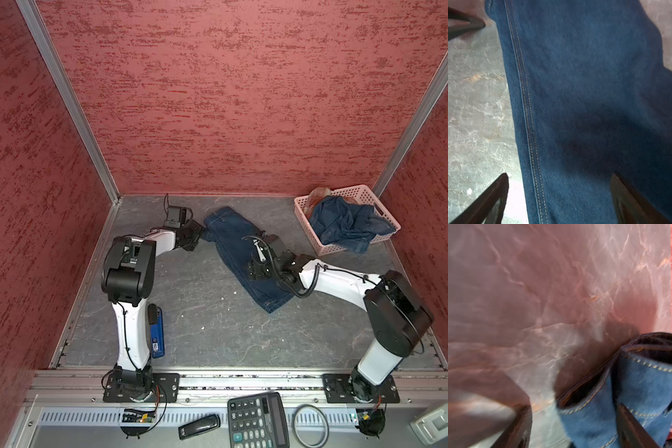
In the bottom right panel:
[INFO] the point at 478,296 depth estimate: 6.6 centimeters.
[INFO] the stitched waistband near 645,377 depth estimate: 9.6 centimeters.
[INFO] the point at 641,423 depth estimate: 10.1 centimeters.
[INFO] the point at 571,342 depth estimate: 11.0 centimeters.
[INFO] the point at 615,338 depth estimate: 15.1 centimeters.
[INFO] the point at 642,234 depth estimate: 13.2 centimeters.
